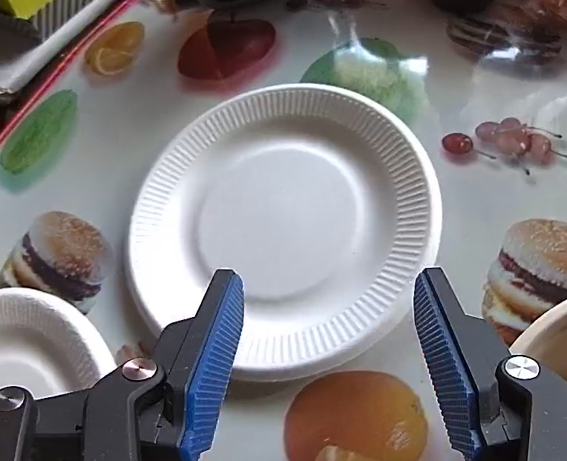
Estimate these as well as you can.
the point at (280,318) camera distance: 23 centimeters
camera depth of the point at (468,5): 31 centimeters
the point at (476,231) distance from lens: 23 centimeters
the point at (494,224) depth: 23 centimeters
